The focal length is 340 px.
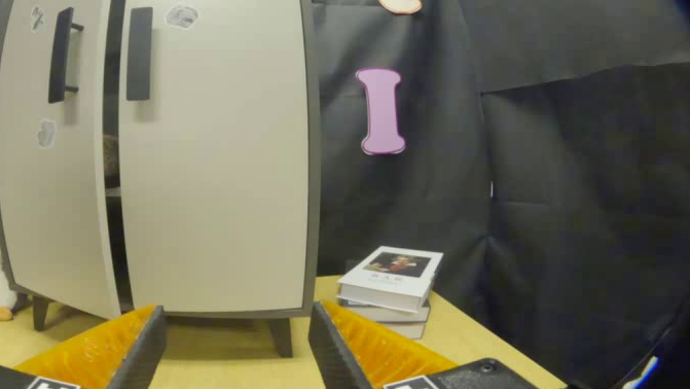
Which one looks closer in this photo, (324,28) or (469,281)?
(324,28)

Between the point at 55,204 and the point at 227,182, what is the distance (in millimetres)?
216

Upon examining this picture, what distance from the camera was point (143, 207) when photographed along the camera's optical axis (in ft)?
1.091

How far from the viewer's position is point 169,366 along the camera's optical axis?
0.382 meters

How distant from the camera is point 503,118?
3.260ft

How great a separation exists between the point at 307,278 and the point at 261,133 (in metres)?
0.230

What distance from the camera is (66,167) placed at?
25.3 centimetres

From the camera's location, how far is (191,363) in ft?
1.326

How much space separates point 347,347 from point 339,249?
916 millimetres

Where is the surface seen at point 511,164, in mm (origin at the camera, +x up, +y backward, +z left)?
(101, -999, -575)

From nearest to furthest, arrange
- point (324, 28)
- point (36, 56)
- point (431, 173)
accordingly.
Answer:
point (36, 56) < point (324, 28) < point (431, 173)

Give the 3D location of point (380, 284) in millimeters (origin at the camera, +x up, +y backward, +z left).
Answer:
(-179, -570, -73)

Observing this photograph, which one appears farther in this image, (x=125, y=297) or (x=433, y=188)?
(x=433, y=188)

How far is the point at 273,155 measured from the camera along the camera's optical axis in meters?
0.396

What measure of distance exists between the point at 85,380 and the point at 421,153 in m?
1.062

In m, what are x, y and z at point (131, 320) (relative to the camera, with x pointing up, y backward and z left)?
(-0.066, -0.112, 0.089)

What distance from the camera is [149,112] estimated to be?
0.317 m

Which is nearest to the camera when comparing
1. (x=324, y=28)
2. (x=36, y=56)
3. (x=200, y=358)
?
(x=36, y=56)

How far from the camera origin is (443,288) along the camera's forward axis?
3.745ft

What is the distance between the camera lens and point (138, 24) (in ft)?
0.873

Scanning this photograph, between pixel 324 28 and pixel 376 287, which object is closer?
pixel 376 287

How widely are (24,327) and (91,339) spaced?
1.855 feet

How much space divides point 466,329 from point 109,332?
633 millimetres
